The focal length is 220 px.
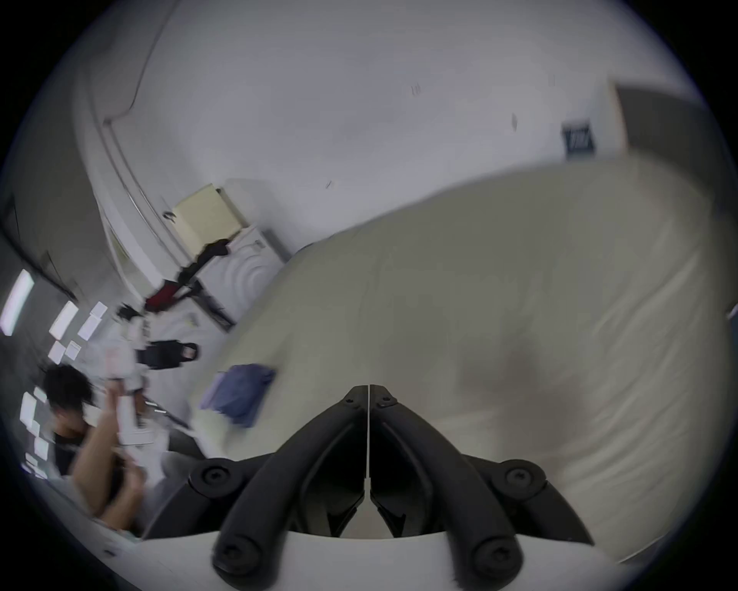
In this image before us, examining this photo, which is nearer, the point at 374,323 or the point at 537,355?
the point at 537,355

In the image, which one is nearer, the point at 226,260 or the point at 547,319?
the point at 547,319

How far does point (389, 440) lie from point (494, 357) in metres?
0.282

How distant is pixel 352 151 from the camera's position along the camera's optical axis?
3.078ft

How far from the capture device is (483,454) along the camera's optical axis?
197mm

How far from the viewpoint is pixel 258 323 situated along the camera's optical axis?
82.8 cm

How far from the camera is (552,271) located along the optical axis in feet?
1.047

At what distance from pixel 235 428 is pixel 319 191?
1191 mm

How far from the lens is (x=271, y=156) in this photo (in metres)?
1.054

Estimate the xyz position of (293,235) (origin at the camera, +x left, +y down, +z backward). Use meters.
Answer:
(0.531, -0.427, -1.445)

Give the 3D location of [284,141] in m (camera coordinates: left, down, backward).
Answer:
(0.478, -0.872, -0.970)

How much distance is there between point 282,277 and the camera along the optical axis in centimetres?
114.9

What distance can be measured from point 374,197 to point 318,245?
42.1cm

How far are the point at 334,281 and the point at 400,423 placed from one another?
0.697 meters

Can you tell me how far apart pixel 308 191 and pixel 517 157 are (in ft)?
3.708

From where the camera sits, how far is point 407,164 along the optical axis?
91.4cm

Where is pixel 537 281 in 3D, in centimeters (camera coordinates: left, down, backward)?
(-31.2, -2.8, -32.6)

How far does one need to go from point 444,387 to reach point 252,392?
18.05 inches

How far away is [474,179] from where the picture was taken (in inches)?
33.49

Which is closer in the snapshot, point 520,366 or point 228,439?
point 520,366

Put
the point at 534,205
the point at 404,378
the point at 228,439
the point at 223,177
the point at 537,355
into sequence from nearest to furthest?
the point at 537,355
the point at 404,378
the point at 228,439
the point at 534,205
the point at 223,177

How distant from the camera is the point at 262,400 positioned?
0.462 m

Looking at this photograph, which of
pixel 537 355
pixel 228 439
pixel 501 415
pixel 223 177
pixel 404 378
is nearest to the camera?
pixel 501 415
